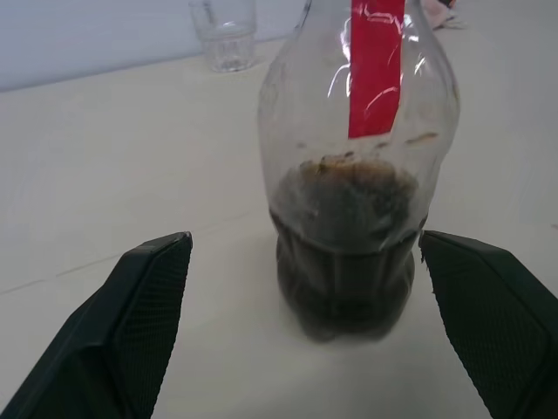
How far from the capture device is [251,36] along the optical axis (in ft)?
1.525

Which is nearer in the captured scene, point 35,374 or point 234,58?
point 35,374

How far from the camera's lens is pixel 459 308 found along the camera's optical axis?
0.083 metres

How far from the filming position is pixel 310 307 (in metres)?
0.154

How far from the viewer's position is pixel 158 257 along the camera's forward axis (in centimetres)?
7.7

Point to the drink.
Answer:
(348, 241)

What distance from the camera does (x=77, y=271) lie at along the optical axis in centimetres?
22.0

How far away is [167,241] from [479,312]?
0.247 ft

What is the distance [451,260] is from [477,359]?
2.3 centimetres

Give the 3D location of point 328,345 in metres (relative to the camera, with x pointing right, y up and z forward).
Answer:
(0.021, -0.063, 0.162)

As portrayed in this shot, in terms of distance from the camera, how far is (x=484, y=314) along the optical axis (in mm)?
73

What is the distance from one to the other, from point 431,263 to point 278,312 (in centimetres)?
9.7

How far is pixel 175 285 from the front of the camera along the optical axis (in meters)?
0.086

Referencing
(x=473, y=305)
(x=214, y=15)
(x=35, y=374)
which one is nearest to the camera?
(x=35, y=374)

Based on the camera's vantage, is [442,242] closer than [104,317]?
No

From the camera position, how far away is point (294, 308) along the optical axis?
0.579 ft

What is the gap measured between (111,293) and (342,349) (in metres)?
0.120

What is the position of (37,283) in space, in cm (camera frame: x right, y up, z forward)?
(-15.6, -4.6, 21.7)
